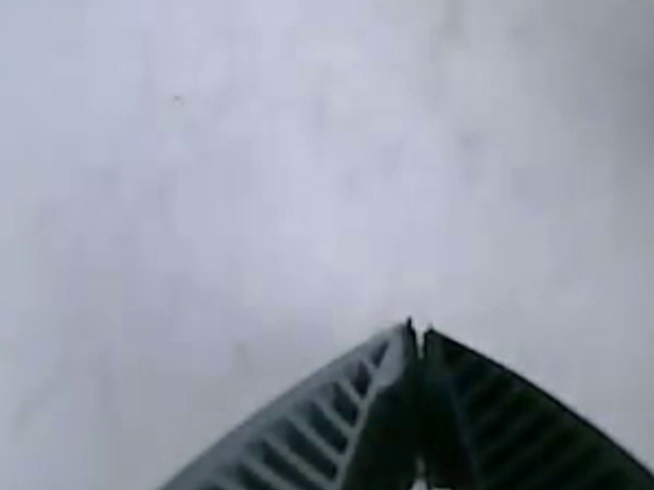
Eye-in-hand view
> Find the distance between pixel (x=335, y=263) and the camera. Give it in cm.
18.7 cm
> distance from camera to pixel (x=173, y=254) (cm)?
19.9 cm
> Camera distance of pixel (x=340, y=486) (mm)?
106 mm
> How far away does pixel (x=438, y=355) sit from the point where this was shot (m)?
0.129 m
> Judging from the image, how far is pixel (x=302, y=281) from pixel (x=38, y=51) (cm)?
8.1 cm
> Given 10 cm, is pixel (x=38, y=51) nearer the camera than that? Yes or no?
no
